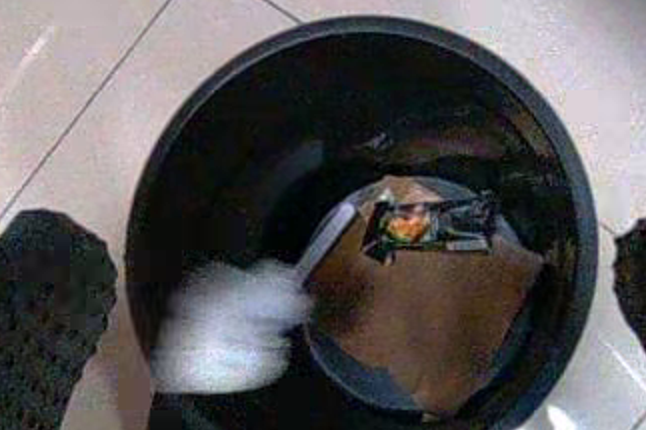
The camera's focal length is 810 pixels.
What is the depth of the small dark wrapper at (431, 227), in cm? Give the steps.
Physical span ~ 9.8 cm
Edges: (366, 232), (495, 224)
Span in the image = sqrt((495 - 366)**2 + (232 - 224)**2) = 129 px
Distance = focal length * physical span / span in the image = 810 * 9.8 / 129 = 61.5 cm
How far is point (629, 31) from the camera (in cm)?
63.9
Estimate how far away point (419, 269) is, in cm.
60.7
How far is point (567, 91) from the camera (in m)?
0.64
